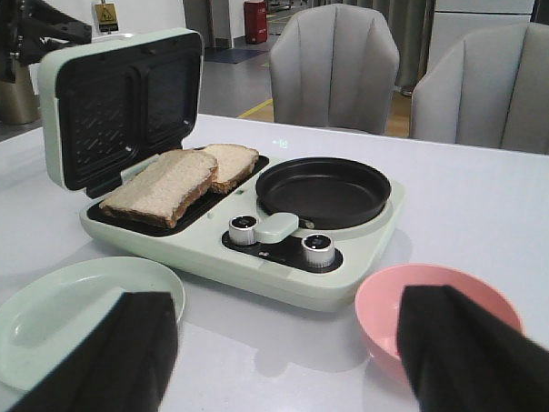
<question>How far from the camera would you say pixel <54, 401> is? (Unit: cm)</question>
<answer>Close to 6.8 centimetres.</answer>
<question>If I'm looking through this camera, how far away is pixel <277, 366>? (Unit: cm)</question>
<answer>It's 40.4 centimetres away.</answer>
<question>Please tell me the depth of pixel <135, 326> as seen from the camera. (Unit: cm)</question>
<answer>It's 8.9 centimetres away.</answer>
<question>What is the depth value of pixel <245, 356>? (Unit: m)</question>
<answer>I'd estimate 0.415 metres.</answer>
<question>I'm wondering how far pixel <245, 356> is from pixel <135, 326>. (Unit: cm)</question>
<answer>Roughly 34.5 centimetres in a straight line.</answer>
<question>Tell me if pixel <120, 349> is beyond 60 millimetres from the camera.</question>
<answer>yes</answer>
